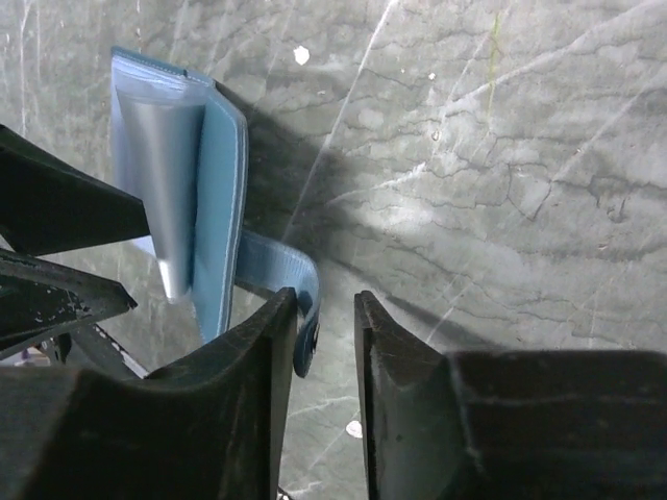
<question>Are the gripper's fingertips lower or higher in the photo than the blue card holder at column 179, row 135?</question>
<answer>lower</answer>
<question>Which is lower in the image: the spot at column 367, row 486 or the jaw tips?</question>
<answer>the spot at column 367, row 486</answer>
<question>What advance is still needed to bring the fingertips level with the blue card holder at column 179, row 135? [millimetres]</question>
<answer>64 mm</answer>
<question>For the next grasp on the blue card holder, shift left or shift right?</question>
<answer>left</answer>
